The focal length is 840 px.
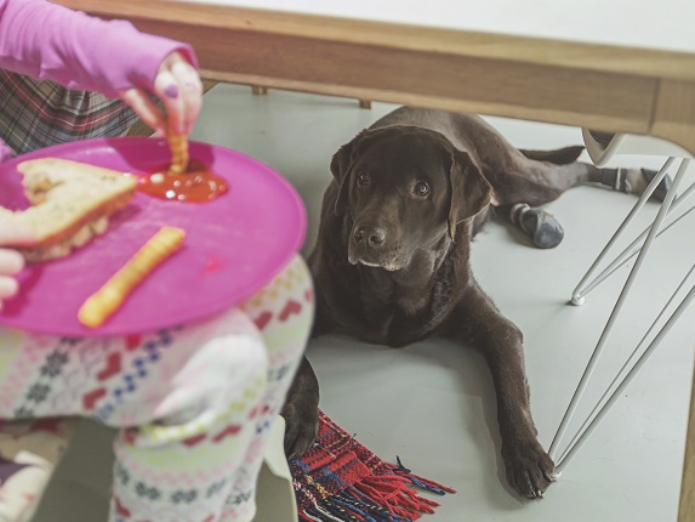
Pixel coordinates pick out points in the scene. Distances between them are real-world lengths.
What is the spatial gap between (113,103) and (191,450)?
1172mm

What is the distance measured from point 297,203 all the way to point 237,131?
171 cm

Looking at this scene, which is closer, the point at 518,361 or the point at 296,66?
the point at 296,66

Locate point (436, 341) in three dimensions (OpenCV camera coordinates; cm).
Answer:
(19, 17, 183)

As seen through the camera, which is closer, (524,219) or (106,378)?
(106,378)

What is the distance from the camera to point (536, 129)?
2.64 metres

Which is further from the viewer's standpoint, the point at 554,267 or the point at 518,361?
the point at 554,267

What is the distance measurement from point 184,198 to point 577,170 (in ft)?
5.32

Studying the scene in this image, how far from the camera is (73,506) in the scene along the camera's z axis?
43.9 inches

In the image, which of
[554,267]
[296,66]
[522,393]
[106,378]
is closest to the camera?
[106,378]

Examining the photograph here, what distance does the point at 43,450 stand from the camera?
31.9 inches

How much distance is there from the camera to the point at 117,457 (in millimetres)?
836

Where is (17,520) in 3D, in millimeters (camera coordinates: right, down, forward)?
(-296, 232, 752)

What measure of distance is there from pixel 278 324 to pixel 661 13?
0.51 metres

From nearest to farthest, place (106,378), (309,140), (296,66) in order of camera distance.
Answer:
(106,378)
(296,66)
(309,140)

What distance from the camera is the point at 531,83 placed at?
0.88 meters

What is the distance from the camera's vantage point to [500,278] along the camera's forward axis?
2.00m

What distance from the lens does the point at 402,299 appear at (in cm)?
173

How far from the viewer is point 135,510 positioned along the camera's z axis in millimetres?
832

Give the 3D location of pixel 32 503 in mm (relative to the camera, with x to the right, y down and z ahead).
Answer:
(-289, 222, 770)

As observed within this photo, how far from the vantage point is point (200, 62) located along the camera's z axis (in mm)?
994

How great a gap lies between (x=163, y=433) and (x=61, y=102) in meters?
1.06

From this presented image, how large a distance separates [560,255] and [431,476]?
789 millimetres
